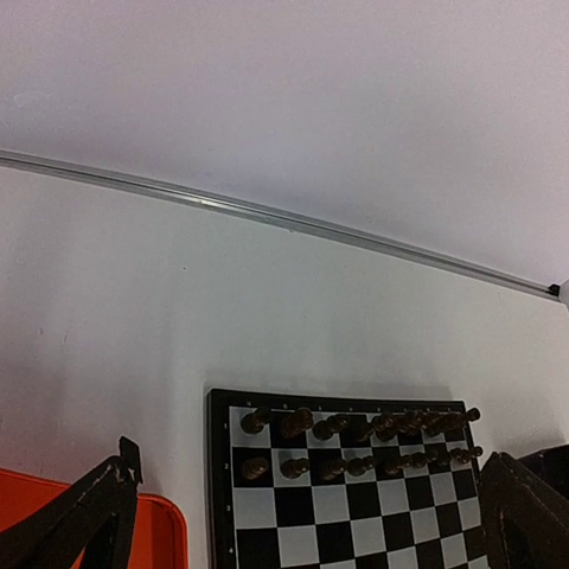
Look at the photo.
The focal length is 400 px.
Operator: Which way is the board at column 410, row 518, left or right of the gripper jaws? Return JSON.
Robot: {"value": "right"}
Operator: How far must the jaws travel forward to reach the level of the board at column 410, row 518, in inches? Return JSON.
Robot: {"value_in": 4.9}
